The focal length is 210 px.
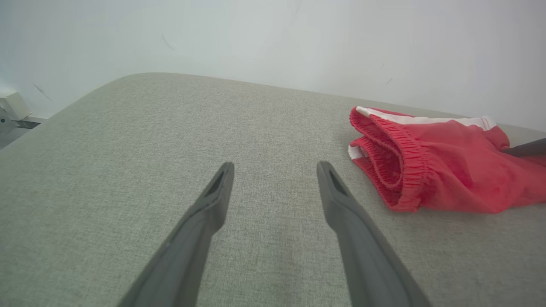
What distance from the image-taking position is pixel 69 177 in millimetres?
189

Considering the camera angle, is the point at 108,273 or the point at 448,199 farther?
the point at 448,199

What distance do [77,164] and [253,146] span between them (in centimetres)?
18.1

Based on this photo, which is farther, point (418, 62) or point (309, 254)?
point (418, 62)

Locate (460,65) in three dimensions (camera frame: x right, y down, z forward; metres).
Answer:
(0.476, -0.247, 0.499)

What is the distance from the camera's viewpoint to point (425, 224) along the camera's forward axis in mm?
186

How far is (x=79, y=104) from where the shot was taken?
0.293m

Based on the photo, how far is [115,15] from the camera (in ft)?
1.571

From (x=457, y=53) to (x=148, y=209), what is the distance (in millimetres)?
713

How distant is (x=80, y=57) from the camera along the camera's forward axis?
0.545 m

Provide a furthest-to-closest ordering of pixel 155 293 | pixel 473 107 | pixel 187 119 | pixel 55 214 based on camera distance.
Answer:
pixel 473 107
pixel 187 119
pixel 55 214
pixel 155 293

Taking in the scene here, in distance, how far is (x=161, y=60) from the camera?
1.784 ft

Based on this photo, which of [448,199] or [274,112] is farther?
[274,112]

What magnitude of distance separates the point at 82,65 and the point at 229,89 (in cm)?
53.8

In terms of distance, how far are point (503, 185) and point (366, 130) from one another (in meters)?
0.139

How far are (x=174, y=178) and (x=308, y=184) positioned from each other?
0.425 ft

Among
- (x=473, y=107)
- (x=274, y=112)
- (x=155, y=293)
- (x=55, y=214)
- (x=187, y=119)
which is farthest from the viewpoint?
(x=473, y=107)

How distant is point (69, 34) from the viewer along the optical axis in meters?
0.507

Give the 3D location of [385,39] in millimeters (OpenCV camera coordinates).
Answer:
(268, -296, 483)

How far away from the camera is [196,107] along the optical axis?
293mm

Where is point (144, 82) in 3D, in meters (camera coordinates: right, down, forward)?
(-0.220, -0.138, 0.345)

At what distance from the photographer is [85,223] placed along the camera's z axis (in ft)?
0.524
